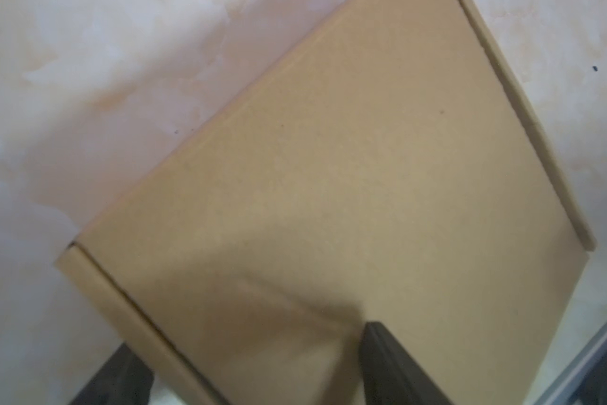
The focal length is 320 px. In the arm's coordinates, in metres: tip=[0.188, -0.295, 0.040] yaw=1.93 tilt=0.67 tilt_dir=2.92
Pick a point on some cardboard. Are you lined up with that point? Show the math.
Cardboard: at (367, 192)
Where the gripper would land if lowered vertically: (258, 338)
Error right in the picture ≈ 0.029 m
Error up in the picture ≈ 0.041 m
Picture right, in the arm's axes = (cos(yaw), sin(yaw)) = (cos(1.93), sin(1.93)) = (-0.352, 0.936)
Picture up, in the arm's axes = (-sin(yaw), cos(yaw)) = (-0.936, -0.352)
Move = error right · picture right + error up · picture up = 0.029 · (-0.352, 0.936) + 0.041 · (-0.936, -0.352) = (-0.049, 0.013) m
Goal = tip + move = (0.188, -0.295) + (-0.049, 0.013) = (0.139, -0.282) m
Distance to move = √((-0.049)² + 0.013²) = 0.051 m
Lined up (within 0.02 m)? 0.051 ≥ 0.02, so no
